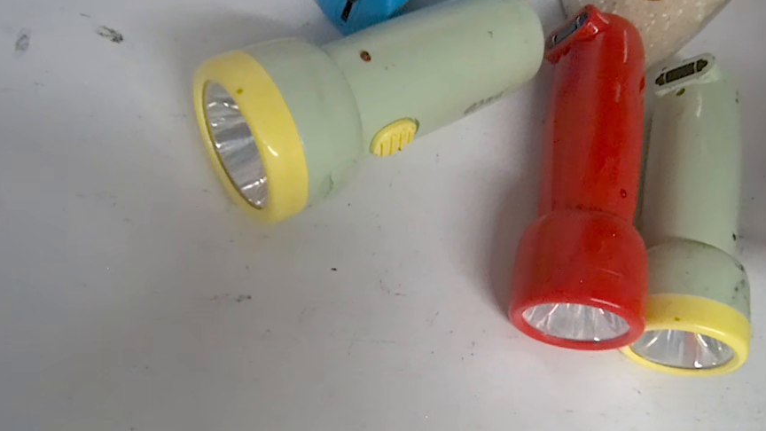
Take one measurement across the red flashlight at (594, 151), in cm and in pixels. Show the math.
True size: about 12.1 cm
Opposite edges: (574, 348), (608, 14)
Size in pixels = sqrt((608 - 574)^2 + (348 - 14)^2) = 336 px
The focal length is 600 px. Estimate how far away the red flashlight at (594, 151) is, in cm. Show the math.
Distance from the camera = focal length * true size / size in pixels = 600 * 12.1 / 336 = 21.6 cm
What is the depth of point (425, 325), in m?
0.205
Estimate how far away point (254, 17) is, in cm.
20.7
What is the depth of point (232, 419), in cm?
17.4
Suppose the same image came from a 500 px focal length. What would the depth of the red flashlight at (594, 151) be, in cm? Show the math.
Distance from the camera = focal length * true size / size in pixels = 500 * 12.1 / 336 = 18.0 cm
